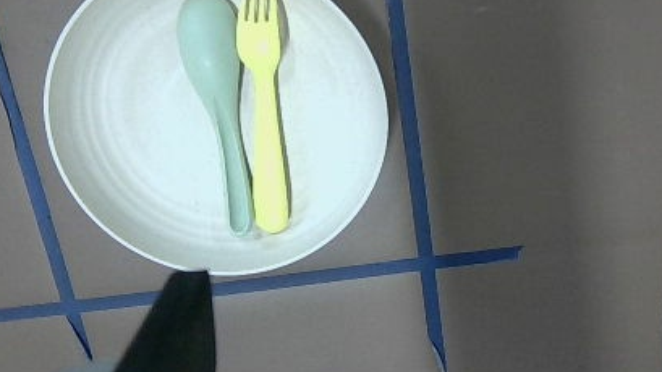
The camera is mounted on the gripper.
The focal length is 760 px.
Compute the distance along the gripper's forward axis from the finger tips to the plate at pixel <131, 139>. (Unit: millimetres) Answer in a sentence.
The approach-axis offset between the TCP and the plate at pixel <131, 139> is 302 millimetres.
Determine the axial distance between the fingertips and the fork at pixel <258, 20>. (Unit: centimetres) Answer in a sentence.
Moving straight along its axis, the tool tip reaches the level of the fork at pixel <258, 20> after 28.4 centimetres.
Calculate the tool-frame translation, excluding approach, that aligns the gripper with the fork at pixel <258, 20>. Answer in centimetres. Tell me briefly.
Shift 9.0 centimetres left and 3.0 centimetres up.
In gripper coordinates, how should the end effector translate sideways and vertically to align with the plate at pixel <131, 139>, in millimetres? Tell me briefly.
Move 174 millimetres left and 46 millimetres down.
